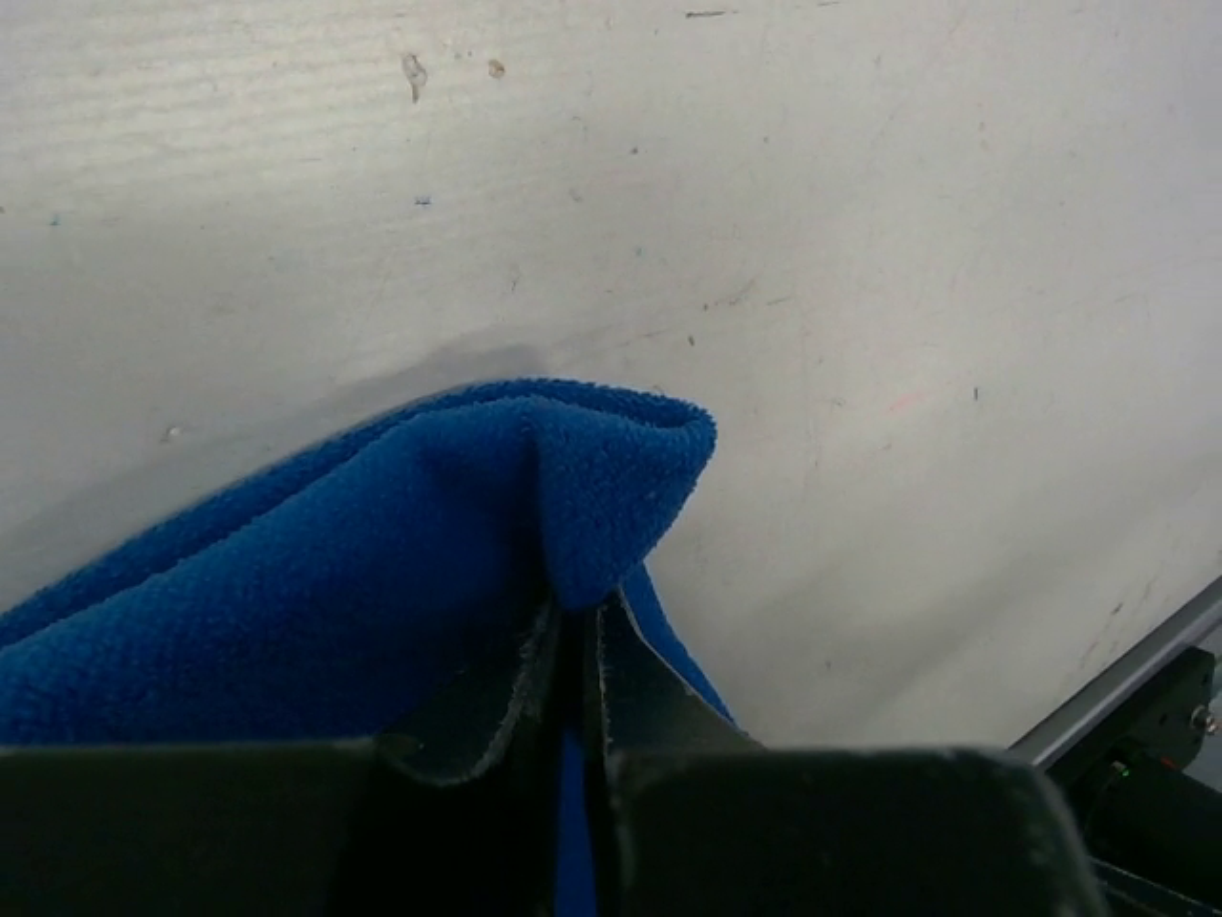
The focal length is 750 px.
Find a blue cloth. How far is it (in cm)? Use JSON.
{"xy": [308, 602], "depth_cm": 11.6}
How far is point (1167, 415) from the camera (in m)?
0.303
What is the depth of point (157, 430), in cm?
11.9
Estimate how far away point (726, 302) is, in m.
0.171
